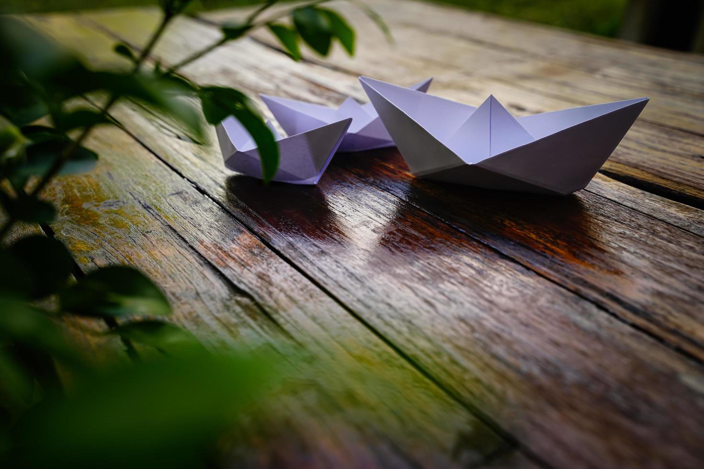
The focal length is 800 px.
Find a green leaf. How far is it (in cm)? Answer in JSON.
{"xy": [115, 294], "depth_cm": 30.3}
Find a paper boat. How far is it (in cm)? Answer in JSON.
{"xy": [501, 140], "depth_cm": 48.2}
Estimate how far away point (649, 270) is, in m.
0.404
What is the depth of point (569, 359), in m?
0.347
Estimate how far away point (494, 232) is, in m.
0.440
